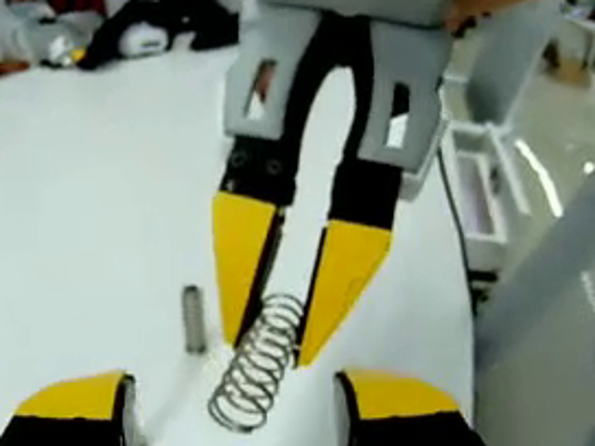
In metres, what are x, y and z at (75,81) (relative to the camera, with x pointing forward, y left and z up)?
(1.026, 0.552, 0.347)

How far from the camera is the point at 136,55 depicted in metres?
1.273

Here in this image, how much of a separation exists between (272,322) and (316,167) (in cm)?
48.5

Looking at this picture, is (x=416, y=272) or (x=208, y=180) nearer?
(x=416, y=272)

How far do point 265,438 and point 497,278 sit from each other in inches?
19.31

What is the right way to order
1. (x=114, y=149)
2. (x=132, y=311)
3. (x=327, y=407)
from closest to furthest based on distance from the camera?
(x=327, y=407)
(x=132, y=311)
(x=114, y=149)

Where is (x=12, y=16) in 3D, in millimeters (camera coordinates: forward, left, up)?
(1742, 1347, 965)

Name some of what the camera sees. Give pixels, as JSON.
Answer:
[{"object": "spring", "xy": [259, 368]}]

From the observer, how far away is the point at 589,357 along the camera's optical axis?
0.243 metres

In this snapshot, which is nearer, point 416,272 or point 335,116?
point 416,272

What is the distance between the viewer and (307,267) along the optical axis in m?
0.426

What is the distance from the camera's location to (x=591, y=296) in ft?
0.854

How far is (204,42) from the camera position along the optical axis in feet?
4.443

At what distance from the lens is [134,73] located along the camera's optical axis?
108.7 cm

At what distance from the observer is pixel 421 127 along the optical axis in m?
0.154

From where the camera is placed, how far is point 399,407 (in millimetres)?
91

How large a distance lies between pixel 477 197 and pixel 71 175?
642 mm

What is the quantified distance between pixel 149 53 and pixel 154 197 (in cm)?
94.5
